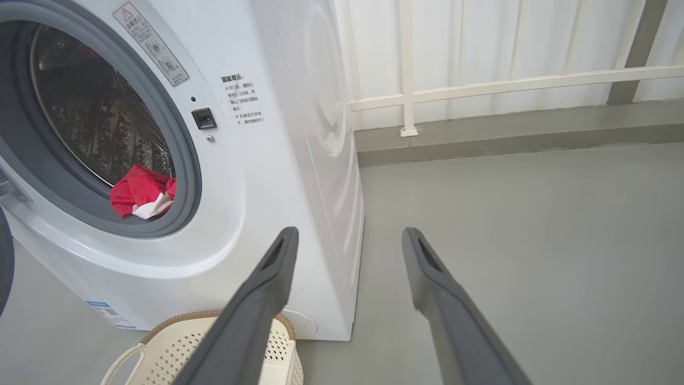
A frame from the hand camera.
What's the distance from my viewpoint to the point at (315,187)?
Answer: ~35.3 centimetres
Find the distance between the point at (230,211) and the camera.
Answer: ~37.3 centimetres
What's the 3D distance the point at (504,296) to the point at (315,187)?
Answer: ~47.5 centimetres
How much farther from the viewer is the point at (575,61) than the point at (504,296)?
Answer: ~42.5 centimetres
